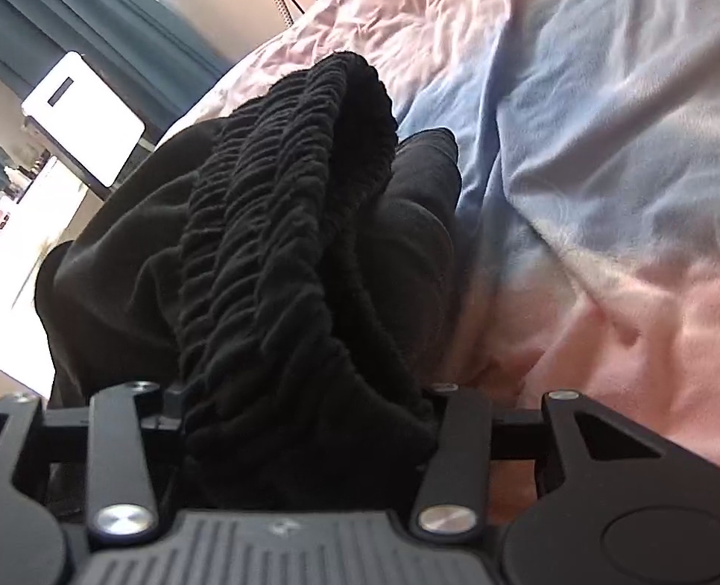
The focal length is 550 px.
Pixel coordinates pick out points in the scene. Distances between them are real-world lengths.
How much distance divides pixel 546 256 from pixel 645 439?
0.192m

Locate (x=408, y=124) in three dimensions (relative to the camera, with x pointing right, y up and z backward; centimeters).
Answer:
(4.0, 13.1, -42.4)

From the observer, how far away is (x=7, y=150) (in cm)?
182.5

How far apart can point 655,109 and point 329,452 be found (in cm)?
25.5

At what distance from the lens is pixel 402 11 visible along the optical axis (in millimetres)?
551

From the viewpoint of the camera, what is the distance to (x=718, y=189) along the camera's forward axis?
0.203m

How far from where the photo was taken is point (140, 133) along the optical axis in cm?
164.6

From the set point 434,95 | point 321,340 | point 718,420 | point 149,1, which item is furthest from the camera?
point 149,1

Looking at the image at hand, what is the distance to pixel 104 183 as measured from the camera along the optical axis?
146.0cm

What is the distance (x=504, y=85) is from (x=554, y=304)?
0.185m

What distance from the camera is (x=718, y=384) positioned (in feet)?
0.560

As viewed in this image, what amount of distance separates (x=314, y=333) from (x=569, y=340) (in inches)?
6.67

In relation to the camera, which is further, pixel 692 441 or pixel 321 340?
pixel 692 441

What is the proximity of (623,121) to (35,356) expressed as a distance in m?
1.488

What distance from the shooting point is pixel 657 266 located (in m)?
0.214

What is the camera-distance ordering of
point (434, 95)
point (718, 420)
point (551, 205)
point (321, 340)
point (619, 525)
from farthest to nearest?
point (434, 95) → point (551, 205) → point (718, 420) → point (321, 340) → point (619, 525)

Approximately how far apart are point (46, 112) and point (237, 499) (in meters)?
1.583

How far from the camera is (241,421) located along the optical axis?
8.6 cm

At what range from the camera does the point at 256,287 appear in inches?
3.62

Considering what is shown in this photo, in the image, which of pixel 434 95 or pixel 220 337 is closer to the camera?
pixel 220 337

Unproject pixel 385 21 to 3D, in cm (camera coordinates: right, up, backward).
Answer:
(3.4, 29.3, -55.8)

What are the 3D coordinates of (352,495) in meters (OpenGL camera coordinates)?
(-0.001, -0.033, -0.087)

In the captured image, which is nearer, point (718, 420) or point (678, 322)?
point (718, 420)
